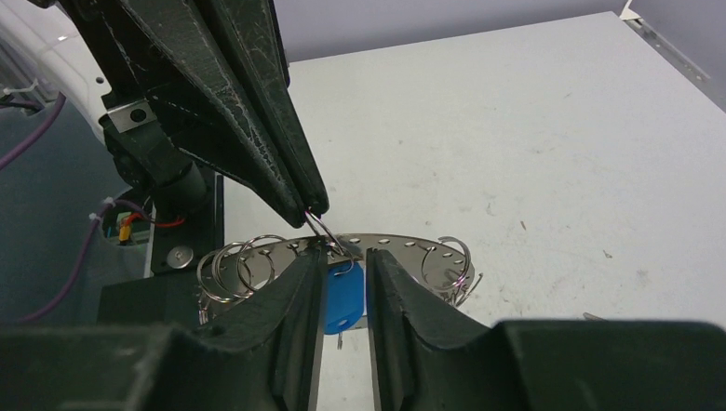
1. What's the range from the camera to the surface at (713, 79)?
approx. 24.8in
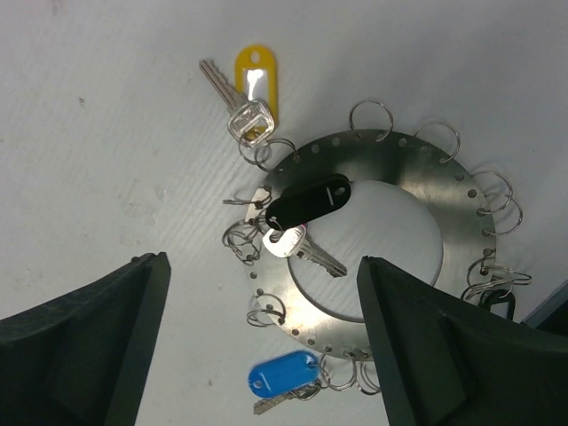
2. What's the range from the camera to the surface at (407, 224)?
approx. 8.5in
